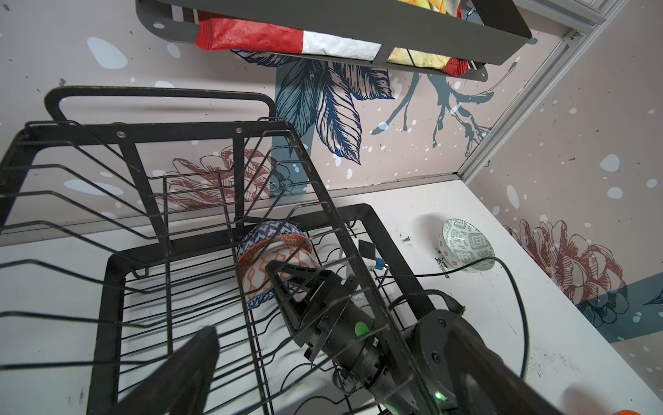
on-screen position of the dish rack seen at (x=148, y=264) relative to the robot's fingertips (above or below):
Above
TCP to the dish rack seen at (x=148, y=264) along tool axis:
204 mm
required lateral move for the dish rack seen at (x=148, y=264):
Left
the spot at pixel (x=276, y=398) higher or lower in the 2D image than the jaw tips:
Lower
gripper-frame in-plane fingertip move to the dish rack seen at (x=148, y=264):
Left: 258 mm, down: 137 mm
